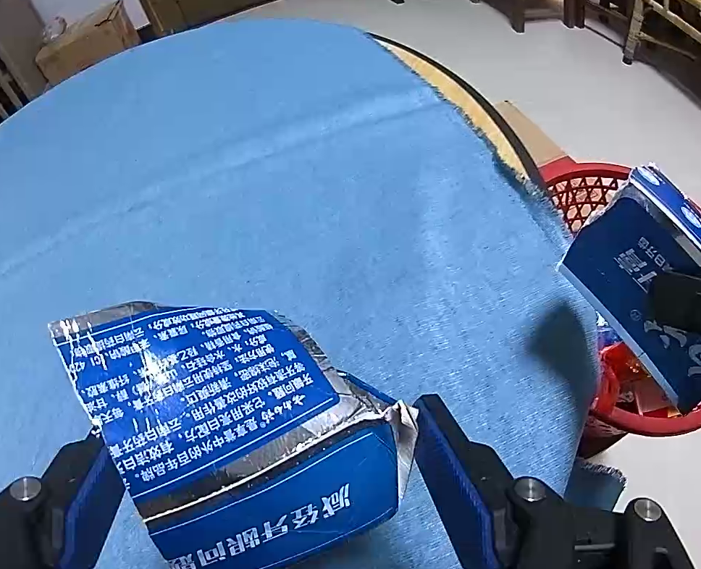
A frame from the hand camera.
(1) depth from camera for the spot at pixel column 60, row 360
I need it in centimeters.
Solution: Maybe 27.5 cm.
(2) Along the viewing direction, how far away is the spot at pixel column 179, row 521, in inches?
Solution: Approximately 3.2 in.
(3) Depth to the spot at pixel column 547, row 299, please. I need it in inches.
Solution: It's 10.0 in away.
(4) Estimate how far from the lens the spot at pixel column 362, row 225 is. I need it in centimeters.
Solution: About 30.6 cm from the camera.
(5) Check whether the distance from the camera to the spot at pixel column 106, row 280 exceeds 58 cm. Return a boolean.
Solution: False
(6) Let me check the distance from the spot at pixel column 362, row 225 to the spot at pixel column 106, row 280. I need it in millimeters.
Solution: Roughly 204 mm.
